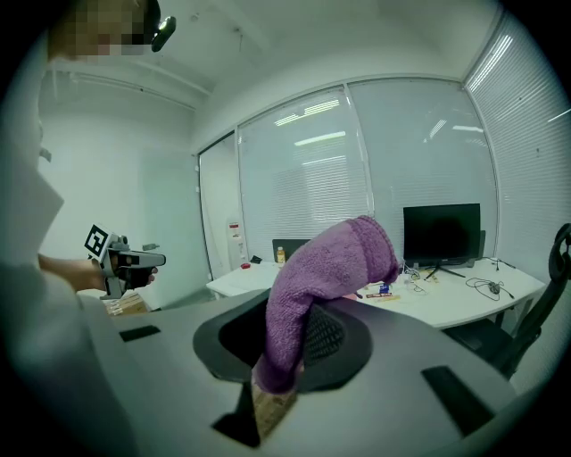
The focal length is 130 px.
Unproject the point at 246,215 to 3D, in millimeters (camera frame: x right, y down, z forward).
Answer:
(-434, -116, 1432)

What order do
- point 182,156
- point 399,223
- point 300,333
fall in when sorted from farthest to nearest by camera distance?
1. point 182,156
2. point 399,223
3. point 300,333

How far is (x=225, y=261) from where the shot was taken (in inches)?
77.97

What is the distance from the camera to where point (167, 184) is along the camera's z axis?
148.1 cm

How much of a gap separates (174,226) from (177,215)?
0.161 meters

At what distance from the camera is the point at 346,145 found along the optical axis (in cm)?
92.6

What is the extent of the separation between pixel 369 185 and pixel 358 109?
2.203 ft

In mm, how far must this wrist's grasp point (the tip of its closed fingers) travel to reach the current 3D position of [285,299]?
36

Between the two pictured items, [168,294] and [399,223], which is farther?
[168,294]

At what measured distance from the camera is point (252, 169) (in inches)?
52.77

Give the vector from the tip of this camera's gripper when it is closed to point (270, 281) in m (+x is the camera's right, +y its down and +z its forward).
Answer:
(-0.107, 0.346, 0.821)

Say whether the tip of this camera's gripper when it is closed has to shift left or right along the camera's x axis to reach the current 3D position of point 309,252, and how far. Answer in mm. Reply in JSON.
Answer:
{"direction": "right", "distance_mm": 21}

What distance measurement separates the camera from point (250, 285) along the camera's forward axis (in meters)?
0.908

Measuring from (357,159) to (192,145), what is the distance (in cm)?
250.8

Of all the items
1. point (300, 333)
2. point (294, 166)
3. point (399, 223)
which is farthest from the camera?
point (294, 166)

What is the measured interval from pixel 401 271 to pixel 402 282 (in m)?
0.136

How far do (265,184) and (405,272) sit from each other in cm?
135.4

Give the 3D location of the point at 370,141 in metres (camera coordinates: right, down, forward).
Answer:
(0.647, -0.653, 0.841)

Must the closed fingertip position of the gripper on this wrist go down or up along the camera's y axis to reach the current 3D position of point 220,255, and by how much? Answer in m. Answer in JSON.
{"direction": "down", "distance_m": 0.414}

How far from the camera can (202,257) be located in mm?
1896

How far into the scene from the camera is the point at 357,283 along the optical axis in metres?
0.072

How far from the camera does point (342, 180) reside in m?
0.979

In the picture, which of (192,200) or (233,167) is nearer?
(233,167)

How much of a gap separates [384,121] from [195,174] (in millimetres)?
2441

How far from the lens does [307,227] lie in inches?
45.00

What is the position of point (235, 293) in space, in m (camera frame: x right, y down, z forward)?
(-0.333, 0.440, 0.804)

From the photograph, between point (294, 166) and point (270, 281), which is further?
point (294, 166)
